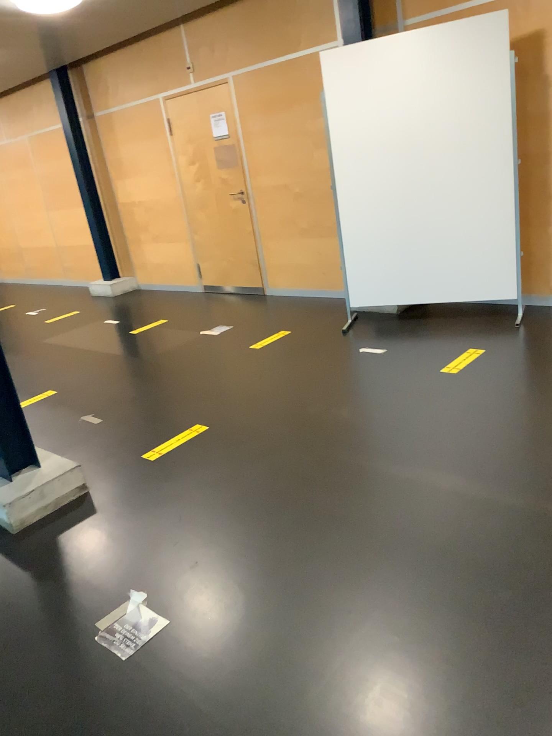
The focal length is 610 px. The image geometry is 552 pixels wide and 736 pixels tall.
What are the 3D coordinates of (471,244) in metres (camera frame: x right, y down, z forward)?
(1.37, -0.80, 4.24)

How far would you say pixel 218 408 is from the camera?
363 cm

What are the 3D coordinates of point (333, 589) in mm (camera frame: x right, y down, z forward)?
(194, 757, 2012)

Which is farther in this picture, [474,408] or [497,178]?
[497,178]

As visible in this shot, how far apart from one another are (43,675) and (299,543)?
0.94 metres

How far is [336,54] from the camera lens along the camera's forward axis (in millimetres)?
4098

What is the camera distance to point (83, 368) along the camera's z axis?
4.76 m

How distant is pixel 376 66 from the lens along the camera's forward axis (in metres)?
4.03

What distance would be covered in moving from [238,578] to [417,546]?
2.09 ft

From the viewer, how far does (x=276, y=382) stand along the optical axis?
3881 mm

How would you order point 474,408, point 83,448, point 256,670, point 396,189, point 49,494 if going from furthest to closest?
point 396,189, point 83,448, point 474,408, point 49,494, point 256,670

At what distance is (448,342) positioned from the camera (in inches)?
161

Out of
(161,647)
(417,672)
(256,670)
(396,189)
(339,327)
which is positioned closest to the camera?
(417,672)

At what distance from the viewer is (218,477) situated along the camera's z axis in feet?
9.39

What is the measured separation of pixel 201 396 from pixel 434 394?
143 centimetres

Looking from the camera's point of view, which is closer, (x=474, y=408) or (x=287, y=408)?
(x=474, y=408)

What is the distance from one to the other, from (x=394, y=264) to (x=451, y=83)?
125 centimetres

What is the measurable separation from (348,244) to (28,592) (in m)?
3.23

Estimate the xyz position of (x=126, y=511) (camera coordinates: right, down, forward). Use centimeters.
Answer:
(-65, 67, 269)

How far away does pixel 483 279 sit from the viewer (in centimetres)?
430

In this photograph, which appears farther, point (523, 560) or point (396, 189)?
point (396, 189)

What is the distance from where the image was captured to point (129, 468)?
122 inches

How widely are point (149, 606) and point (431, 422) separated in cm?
162
